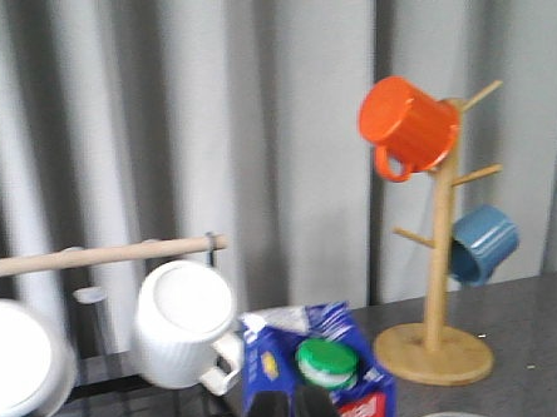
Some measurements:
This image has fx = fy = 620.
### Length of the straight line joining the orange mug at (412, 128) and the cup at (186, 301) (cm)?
25.2 cm

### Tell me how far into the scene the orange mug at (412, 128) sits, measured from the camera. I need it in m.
0.551 m

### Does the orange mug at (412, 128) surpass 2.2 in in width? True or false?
True

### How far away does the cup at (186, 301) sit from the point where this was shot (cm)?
47.7 cm

